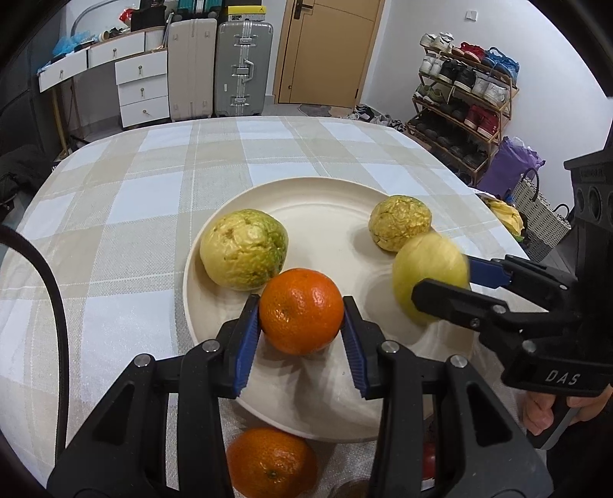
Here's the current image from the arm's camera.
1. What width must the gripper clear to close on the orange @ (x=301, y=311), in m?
0.039m
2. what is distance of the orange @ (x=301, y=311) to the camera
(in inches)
3.7in
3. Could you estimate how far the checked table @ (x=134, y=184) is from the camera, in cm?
20.0cm
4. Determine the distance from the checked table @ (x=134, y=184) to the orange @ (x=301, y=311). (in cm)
22.5cm
